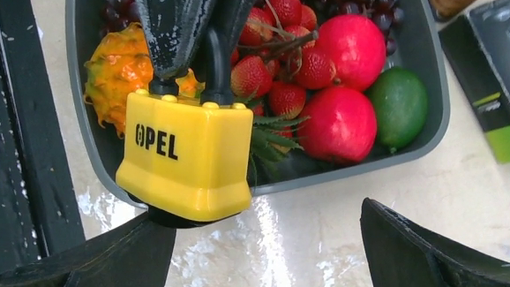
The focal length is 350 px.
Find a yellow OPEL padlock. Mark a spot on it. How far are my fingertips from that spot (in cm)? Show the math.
Where the fingertips would meet: at (267, 207), depth ≈ 14.9 cm
Yellow OPEL padlock: at (184, 166), depth ≈ 10.3 cm
Forward = object depth - fingertip depth = 10.3 - 14.9 = -4.6 cm
Right of the fingertips ≈ -2.4 cm
Down from the fingertips ≈ -1.8 cm
Total distance = √(forward² + right² + down²) = √((-4.6)² + (-2.4)² + (-1.8)²) = 5.5 cm
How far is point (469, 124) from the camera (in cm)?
42.6
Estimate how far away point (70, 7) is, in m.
0.301
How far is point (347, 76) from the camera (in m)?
0.336
